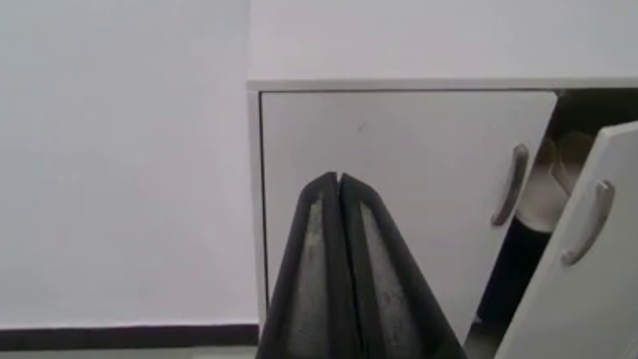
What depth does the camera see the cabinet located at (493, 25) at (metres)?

0.486

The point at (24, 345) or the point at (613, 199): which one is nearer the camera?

point at (613, 199)

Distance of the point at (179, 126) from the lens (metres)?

0.716

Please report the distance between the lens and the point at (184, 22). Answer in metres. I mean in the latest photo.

0.633

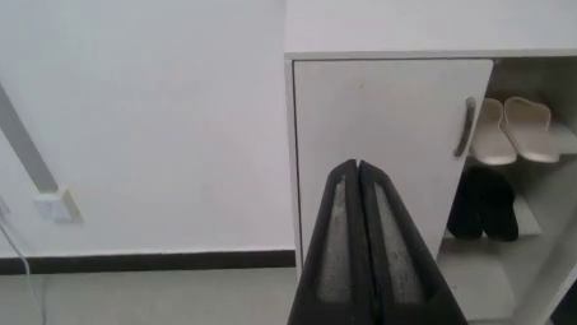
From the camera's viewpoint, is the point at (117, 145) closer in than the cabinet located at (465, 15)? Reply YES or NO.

NO

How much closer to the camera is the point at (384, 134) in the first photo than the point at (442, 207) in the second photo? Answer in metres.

0.173

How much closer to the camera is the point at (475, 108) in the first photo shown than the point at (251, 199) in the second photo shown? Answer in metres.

0.527

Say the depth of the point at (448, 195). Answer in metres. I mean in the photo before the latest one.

0.480

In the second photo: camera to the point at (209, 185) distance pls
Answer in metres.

0.927

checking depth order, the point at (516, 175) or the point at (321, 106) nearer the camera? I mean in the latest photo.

point at (321, 106)

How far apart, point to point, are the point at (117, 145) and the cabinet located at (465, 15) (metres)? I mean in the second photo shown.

0.673

